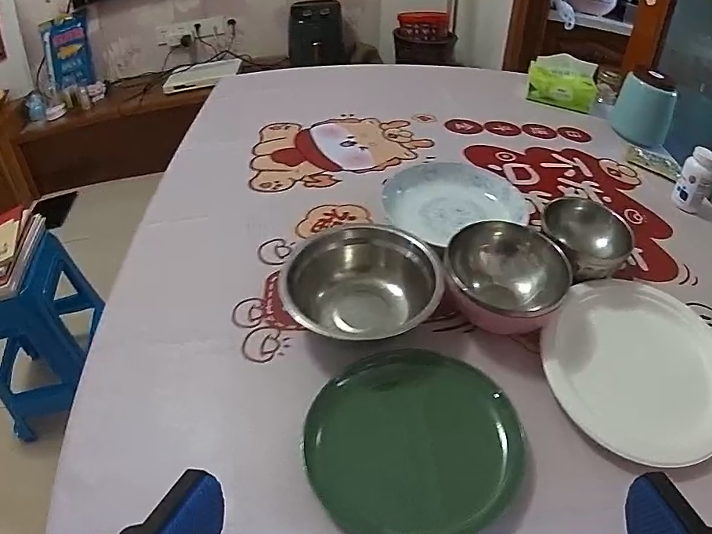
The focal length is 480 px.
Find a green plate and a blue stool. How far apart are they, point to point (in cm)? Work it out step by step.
Green plate: at (415, 449), depth: about 38.1 cm
Blue stool: at (23, 321), depth: about 83.5 cm
Gap in the image plane: about 91.9 cm
Depth gap = 83.5 - 38.1 = 45.4 cm
Total distance = sqrt(gap in the image plane^2 + depth gap^2) = sqrt(91.9^2 + 45.4^2) = 102.5 cm
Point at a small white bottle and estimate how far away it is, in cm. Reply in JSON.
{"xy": [698, 173], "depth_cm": 60.6}
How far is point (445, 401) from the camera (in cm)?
40.8
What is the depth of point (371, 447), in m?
0.38
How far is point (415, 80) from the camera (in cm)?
86.6
